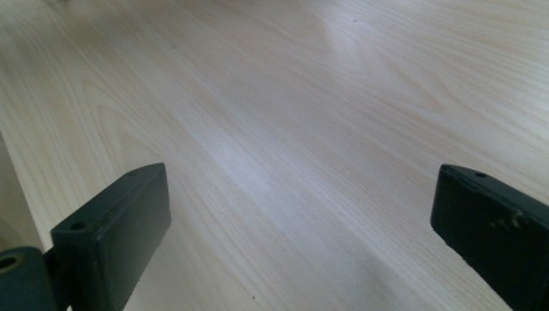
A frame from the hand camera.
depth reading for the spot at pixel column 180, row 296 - 14.0 cm.
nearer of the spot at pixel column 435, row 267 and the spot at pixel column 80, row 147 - The spot at pixel column 435, row 267.
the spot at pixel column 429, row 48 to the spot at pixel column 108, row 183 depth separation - 3.3 cm.
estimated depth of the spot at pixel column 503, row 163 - 15.8 cm.
